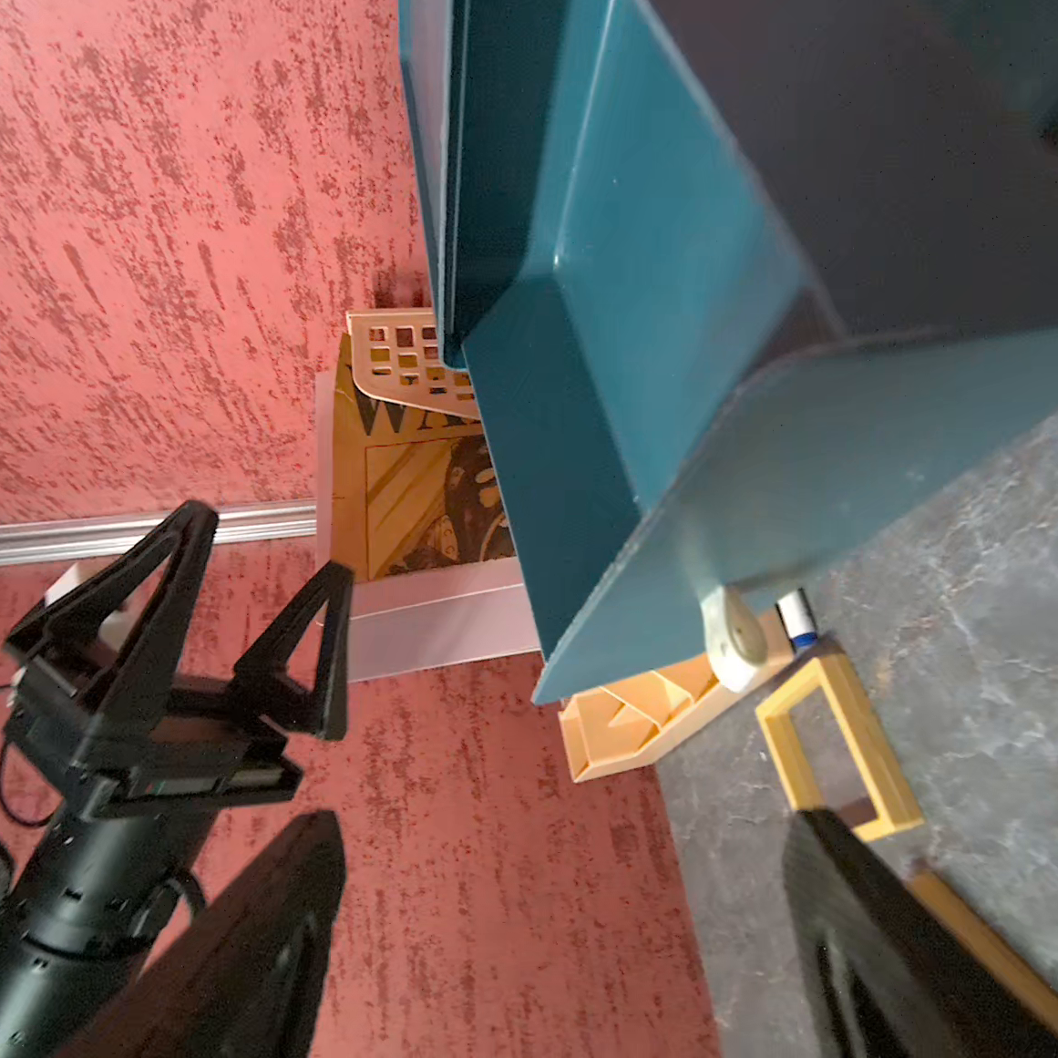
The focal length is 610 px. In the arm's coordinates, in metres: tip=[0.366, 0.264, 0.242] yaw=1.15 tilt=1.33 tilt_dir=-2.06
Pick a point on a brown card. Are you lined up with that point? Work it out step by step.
Brown card: pixel (411, 495)
Spot straight below the gripper: right of the image
Error right in the image ≈ -0.369 m
Error up in the image ≈ -0.089 m
Image right, in the arm's axes = (cos(yaw), sin(yaw)) = (cos(1.15), sin(1.15)) = (0.408, 0.913)
Image up, in the arm's axes = (-sin(yaw), cos(yaw)) = (-0.913, 0.408)
Move = error right × image right + error up × image up = -0.369 × (0.408, 0.913) + (-0.089) × (-0.913, 0.408) = (-0.069, -0.373) m
Goal = tip + move = (0.366, 0.264) + (-0.069, -0.373) = (0.297, -0.109) m
Length of the move = √((-0.069)² + (-0.373)²) = 0.379 m
Lined up (within 0.02 m)? 0.379 ≥ 0.02, so no
